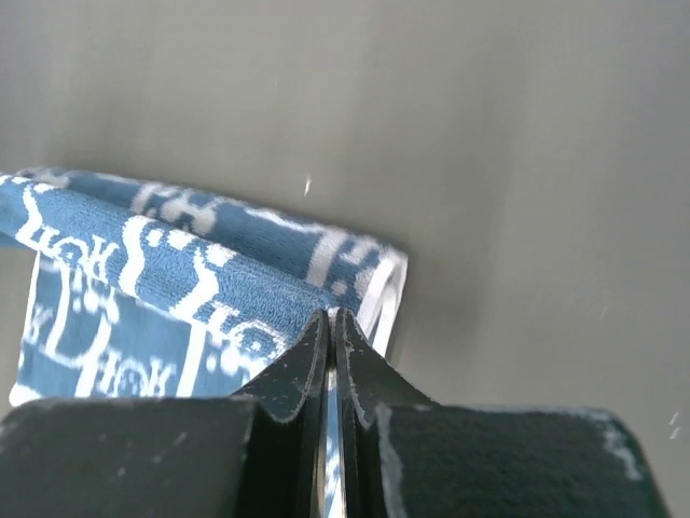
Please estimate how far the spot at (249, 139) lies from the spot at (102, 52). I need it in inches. About 5.4 inches
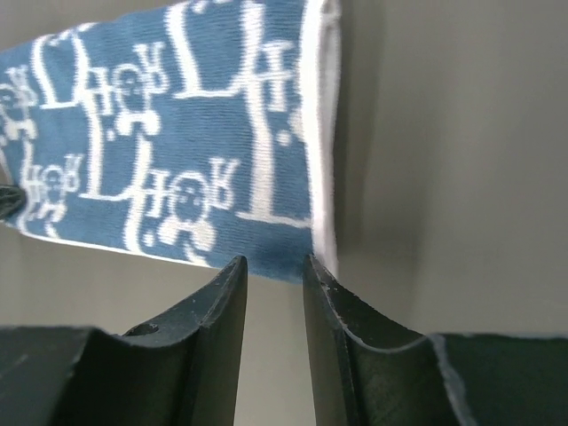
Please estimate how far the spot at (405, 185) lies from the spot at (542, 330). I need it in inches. About 2.8 inches
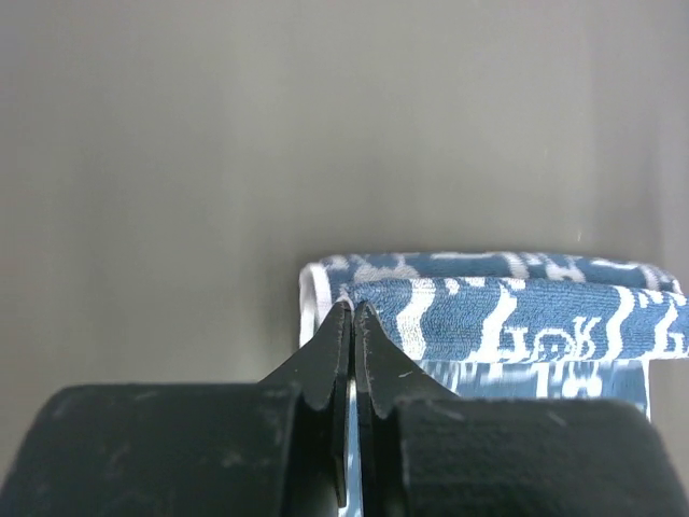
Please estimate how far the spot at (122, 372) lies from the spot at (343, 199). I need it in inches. About 4.7 inches
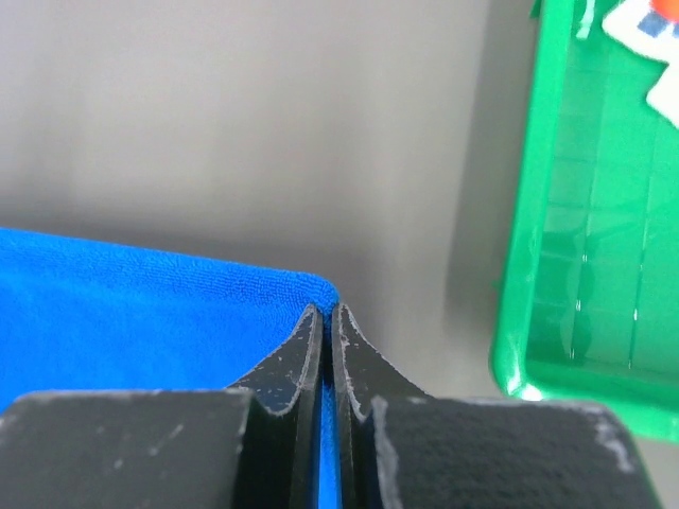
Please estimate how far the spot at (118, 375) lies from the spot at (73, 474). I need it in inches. About 8.2 inches
